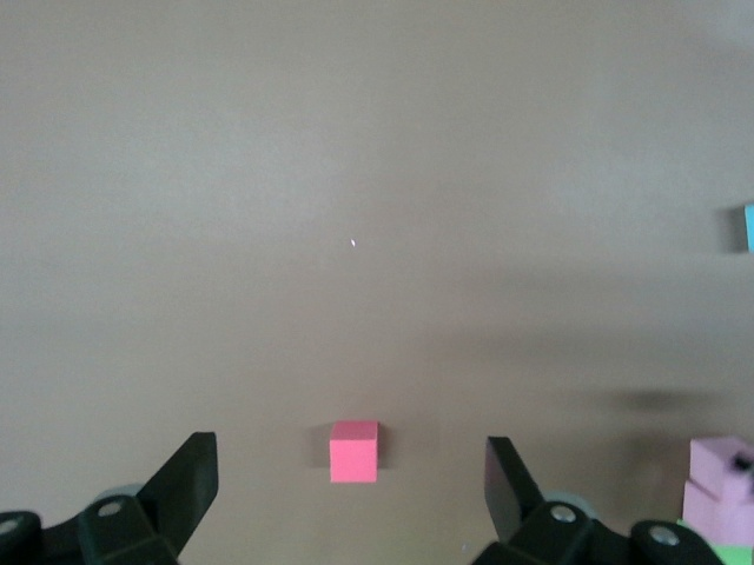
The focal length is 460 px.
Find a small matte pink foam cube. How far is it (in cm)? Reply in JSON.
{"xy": [355, 436], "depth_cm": 60.8}
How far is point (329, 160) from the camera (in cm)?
59.5
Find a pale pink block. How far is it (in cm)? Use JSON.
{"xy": [713, 471], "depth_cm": 60.9}
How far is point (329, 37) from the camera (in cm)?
57.3
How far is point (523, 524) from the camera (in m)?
0.11
